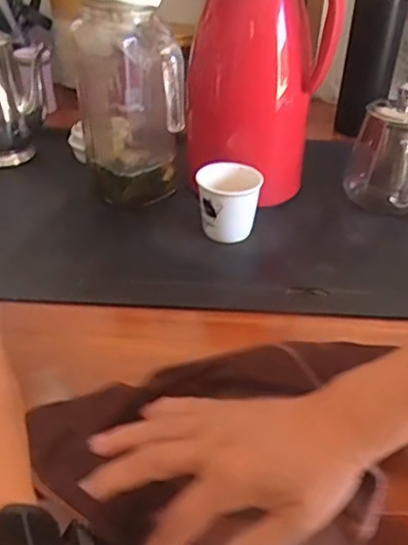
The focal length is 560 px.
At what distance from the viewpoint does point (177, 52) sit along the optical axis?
1.707 ft

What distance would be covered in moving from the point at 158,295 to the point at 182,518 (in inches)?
9.48

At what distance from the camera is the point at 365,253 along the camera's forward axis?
54.6 cm

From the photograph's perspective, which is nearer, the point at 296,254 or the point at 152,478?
the point at 152,478

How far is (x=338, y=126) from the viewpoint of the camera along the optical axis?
2.373ft

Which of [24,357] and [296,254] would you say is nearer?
[24,357]

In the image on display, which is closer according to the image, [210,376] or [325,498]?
[325,498]

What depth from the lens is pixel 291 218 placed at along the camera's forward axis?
0.595m

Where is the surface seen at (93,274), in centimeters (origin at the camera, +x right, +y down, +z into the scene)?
(-10.1, 0.2, 52.0)

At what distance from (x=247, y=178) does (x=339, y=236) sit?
4.41 inches

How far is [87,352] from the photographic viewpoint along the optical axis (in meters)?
0.423

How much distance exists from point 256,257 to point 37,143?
0.335 m

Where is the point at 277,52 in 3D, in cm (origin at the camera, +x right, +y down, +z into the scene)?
(7.1, -20.8, 55.2)

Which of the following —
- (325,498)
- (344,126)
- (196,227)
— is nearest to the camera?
(325,498)

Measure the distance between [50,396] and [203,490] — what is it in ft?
0.445

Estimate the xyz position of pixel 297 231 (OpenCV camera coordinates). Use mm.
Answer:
(97, -42, 581)

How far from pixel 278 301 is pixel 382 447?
0.208 m

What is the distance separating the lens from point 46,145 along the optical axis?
71.2 centimetres

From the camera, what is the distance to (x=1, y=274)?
0.515 m

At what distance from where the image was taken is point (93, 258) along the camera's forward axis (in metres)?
0.534

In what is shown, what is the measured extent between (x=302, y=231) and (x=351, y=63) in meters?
0.232

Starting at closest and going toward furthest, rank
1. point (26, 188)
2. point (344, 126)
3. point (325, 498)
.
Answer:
point (325, 498), point (26, 188), point (344, 126)

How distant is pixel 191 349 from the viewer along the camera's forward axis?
17.02 inches
